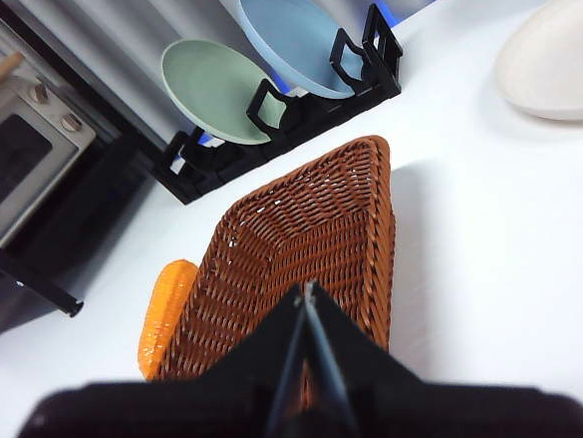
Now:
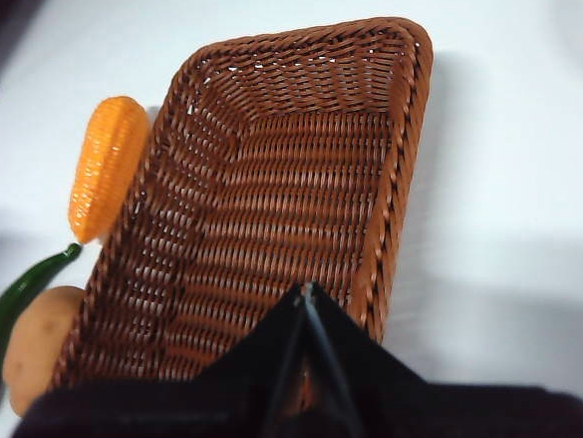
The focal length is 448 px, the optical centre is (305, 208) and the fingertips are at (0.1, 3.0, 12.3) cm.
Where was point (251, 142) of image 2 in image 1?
[280, 259]
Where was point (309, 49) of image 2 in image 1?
[309, 176]
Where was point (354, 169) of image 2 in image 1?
[354, 249]
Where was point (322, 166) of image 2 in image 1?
[335, 253]
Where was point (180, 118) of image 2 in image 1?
[223, 250]
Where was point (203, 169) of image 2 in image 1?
[244, 284]
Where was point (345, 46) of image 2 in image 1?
[332, 165]
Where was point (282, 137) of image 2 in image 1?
[303, 247]
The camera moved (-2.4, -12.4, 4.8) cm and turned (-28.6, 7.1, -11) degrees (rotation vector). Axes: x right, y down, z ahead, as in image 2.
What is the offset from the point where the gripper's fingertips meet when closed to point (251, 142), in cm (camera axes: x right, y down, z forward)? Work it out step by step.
Same point in image 1: (280, 259)
Lens distortion: small
With the camera's turn undone = (280, 259) rotated by (28.6, -7.1, 11) degrees = (232, 14)
Parallax in y = 14 - 142 = -128 px
Pixels from centre = 14 - 208 = -194 px
Depth = (focal length * move down - pixels from centre * move ahead) / parallax = (448 * (-12.4) - (-194) * 4.8) / (-128) = (-5555.2 - (-931.2)) / (-128) = -4624 / (-128) = 36.1 cm
Right of the camera = (x - centre x) * depth / focal length = (251 - 305) * 36.1 / 448 = -4.4 cm
Down from the camera = (y - centre y) * depth / focal length = (142 - 208) * 36.1 / 448 = -5.3 cm
From the fingertips = (right, down, depth) - fingertips = (-4.4, -5.3, 36.1) - (0.1, 3.0, 12.3) = (-4.5, -8.3, 23.8) cm
Between the fingers? no
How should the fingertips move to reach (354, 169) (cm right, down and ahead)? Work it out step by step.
Same point in image 1: (354, 249)
Lens distortion: small
With the camera's turn undone = (354, 249) rotated by (28.6, -7.1, 11) degrees = (313, 20)
Parallax in y = 20 - 169 = -149 px
Pixels from centre = 20 - 208 = -188 px
Depth = (focal length * move down - pixels from centre * move ahead) / parallax = (448 * (-12.4) - (-188) * 4.8) / (-149) = (-5555.2 - (-902.4)) / (-149) = -4652.8 / (-149) = 31.2 cm
Right of the camera = (x - centre x) * depth / focal length = (354 - 305) * 31.2 / 448 = 3.4 cm
Down from the camera = (y - centre y) * depth / focal length = (169 - 208) * 31.2 / 448 = -2.7 cm
From the fingertips = (right, down, depth) - fingertips = (3.4, -2.7, 31.2) - (0.1, 3.0, 12.3) = (3.3, -5.7, 18.9) cm
Between the fingers? no
